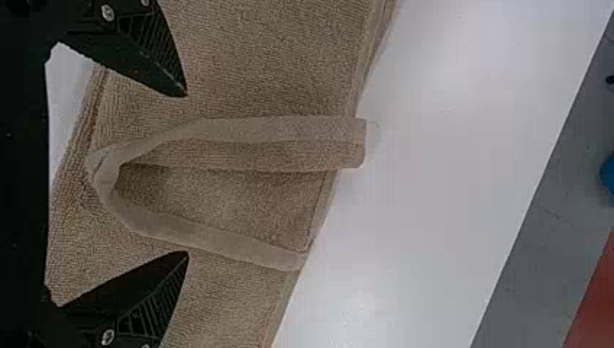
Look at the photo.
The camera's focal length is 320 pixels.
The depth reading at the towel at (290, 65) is 8.5 inches.
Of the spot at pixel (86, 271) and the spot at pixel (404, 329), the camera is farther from the spot at pixel (404, 329).
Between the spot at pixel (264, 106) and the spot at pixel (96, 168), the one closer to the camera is the spot at pixel (96, 168).
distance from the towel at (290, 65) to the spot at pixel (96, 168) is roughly 5.3 inches
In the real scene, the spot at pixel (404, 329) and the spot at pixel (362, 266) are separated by 3.1 inches, point to point.
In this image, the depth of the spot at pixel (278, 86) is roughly 8.5 inches.
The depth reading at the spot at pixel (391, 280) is 11.0 inches.
